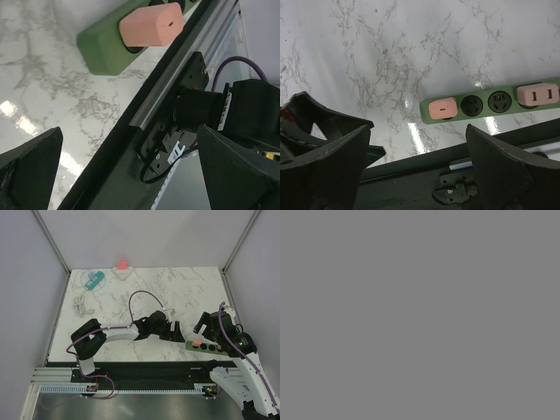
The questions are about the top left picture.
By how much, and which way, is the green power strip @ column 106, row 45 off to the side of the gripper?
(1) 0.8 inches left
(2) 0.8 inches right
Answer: (1)
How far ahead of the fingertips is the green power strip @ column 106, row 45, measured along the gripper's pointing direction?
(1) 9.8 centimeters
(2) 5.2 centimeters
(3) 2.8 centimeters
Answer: (1)
